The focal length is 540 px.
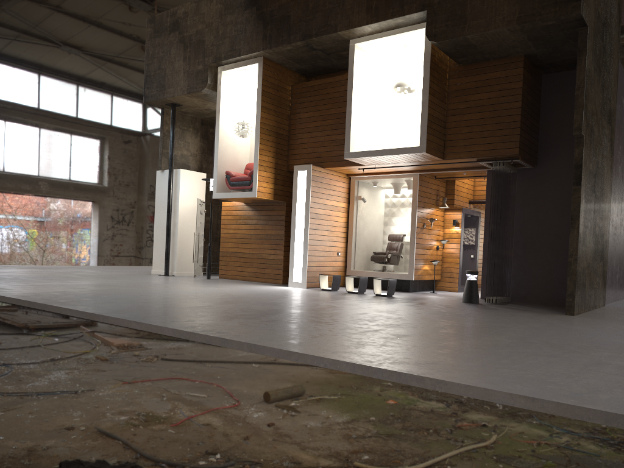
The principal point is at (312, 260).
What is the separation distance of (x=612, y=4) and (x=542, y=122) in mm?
2640

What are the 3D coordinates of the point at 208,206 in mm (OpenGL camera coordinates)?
(-3451, 1828, -18035)

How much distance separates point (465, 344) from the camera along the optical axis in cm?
587

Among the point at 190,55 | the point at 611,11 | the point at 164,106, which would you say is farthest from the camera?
the point at 164,106

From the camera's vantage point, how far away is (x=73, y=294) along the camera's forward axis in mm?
9253

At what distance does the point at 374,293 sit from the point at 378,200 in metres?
4.34

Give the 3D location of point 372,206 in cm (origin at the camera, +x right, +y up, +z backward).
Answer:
(172, 156, -1543)

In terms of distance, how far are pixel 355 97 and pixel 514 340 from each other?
25.2 feet

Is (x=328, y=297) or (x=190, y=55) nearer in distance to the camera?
(x=328, y=297)

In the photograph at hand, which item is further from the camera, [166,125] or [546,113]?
[166,125]

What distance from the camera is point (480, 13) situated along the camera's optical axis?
9914 mm

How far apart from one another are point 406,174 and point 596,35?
510 cm

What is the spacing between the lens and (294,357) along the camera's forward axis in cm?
499

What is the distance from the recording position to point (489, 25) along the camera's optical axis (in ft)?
32.2

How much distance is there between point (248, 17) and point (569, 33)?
749 centimetres

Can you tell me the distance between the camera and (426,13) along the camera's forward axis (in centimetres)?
1068

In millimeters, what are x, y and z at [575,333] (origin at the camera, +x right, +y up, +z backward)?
(3526, -972, -7221)

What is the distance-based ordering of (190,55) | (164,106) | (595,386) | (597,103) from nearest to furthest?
(595,386), (597,103), (190,55), (164,106)

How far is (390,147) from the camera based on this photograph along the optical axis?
13.5 metres

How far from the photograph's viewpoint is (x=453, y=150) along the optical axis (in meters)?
11.7

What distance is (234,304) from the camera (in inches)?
347

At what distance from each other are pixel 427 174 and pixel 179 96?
7.18m

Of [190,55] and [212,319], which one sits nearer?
[212,319]
